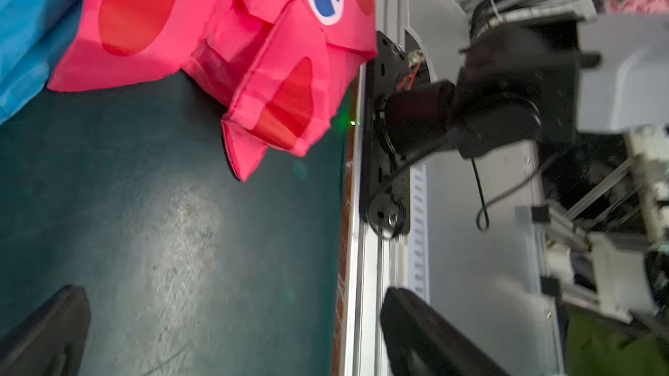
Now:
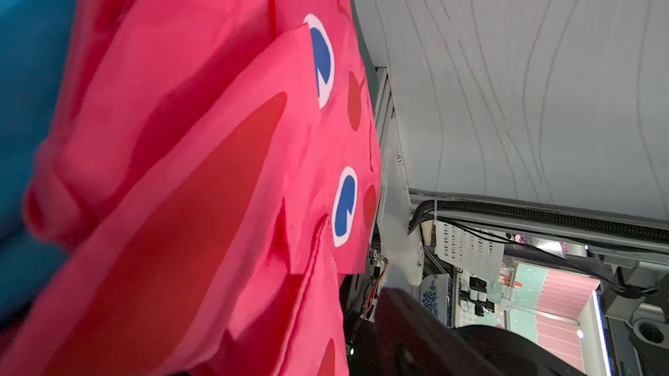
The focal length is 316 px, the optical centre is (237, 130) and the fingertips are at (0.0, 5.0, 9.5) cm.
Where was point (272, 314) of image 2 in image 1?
[253, 46]
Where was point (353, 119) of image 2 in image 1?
out of view
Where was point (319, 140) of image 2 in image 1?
out of view
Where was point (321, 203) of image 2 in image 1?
out of view
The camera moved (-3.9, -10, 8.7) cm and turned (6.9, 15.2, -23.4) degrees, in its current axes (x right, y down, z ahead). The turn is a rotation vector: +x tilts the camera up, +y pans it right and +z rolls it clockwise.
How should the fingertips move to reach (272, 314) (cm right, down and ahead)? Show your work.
Same point in image 1: (253, 46)
Lens distortion: small, but non-square pixels can throw off triangulation
Depth ≈ 13.2 cm
Right of the camera ≈ 1.5 cm
Down from the camera ≈ 7.2 cm
Offset = (right, down, depth) - fingertips = (1.5, 7.2, 13.2) - (0.0, 5.0, 9.5) = (1.5, 2.2, 3.7) cm
Between the fingers? no
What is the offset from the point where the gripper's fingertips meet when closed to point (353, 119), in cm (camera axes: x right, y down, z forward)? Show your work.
Same point in image 1: out of view, so can't triangulate
Depth ≈ 22.1 cm
Right of the camera = (x - centre x) × depth / focal length = (353 - 237) × 22.1 / 316 = 8.1 cm
Down from the camera = (y - centre y) × depth / focal length = (119 - 130) × 22.1 / 316 = -0.8 cm
Offset = (right, down, depth) - fingertips = (8.1, -0.8, 22.1) - (0.0, 5.0, 9.5) = (8.1, -5.8, 12.6) cm
Between the fingers? no
